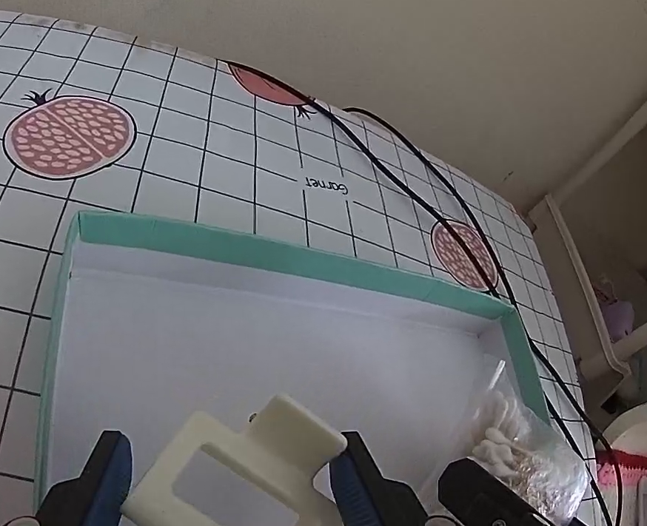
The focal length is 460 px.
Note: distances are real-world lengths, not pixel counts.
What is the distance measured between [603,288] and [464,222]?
31.4cm

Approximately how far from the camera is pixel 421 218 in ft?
1.002

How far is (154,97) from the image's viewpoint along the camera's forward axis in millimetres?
240

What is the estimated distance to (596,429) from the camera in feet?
0.923

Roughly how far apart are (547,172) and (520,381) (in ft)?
1.117

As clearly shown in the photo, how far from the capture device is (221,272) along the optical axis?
0.174 metres

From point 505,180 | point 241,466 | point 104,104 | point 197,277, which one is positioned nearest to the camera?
point 241,466

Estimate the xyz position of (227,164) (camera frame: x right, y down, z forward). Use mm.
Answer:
(-49, -53, 235)

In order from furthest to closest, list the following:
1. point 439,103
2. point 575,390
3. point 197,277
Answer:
point 439,103
point 575,390
point 197,277

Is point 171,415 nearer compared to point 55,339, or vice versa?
point 55,339

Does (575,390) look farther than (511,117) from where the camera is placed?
No

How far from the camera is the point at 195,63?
10.95 inches

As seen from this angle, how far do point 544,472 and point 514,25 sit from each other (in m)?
0.373

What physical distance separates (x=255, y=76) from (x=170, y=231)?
0.196 metres

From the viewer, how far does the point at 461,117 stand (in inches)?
17.05

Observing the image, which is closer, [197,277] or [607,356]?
[197,277]

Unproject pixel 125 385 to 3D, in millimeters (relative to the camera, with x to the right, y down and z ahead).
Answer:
(-66, 41, 137)

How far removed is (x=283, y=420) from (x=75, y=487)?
5.3 centimetres

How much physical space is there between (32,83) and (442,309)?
25.4cm

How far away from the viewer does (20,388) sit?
0.390 feet

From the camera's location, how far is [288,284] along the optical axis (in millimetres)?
190

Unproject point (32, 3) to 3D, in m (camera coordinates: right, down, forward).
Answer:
(-0.228, -0.237, 0.284)

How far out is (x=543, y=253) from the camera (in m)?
0.481
